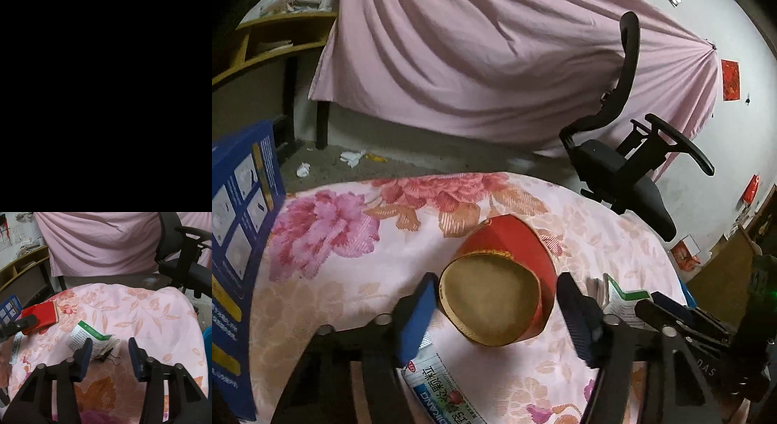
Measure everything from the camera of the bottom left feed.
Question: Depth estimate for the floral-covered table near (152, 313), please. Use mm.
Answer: 149 mm

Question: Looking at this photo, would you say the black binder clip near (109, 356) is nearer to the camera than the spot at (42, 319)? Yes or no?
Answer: yes

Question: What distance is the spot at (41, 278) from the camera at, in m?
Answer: 1.148 m

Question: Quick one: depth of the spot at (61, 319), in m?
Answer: 0.182 m

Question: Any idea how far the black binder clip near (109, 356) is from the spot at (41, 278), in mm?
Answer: 1517 mm

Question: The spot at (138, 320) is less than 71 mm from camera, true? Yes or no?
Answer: no

